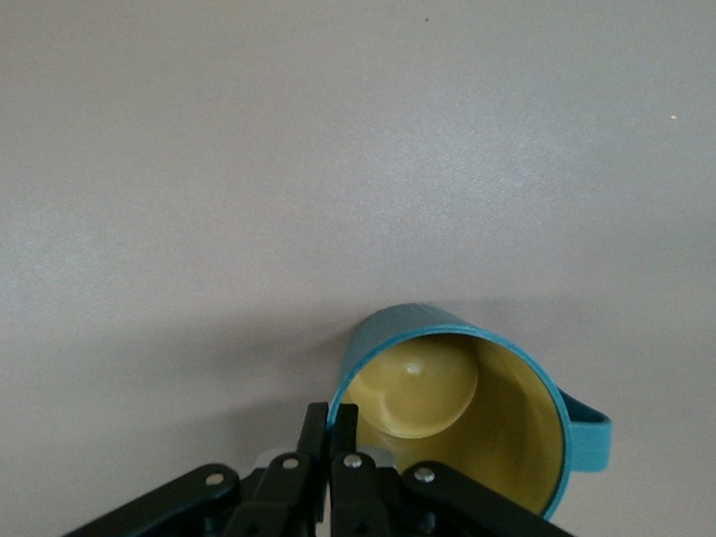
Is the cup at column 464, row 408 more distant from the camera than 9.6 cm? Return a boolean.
true
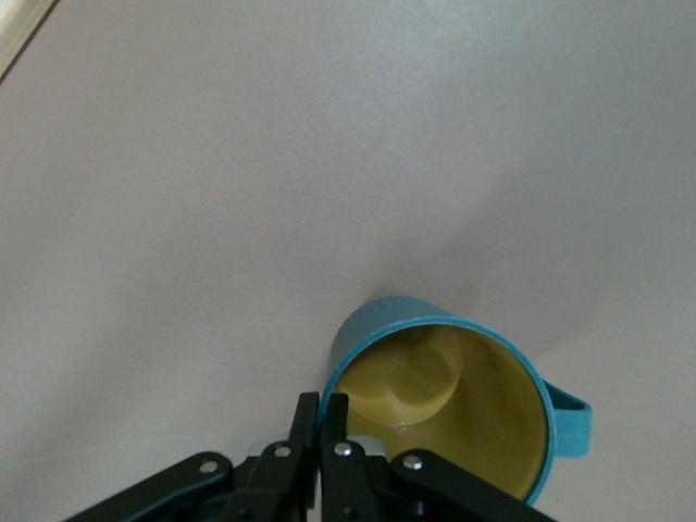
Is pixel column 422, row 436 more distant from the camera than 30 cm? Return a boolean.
false
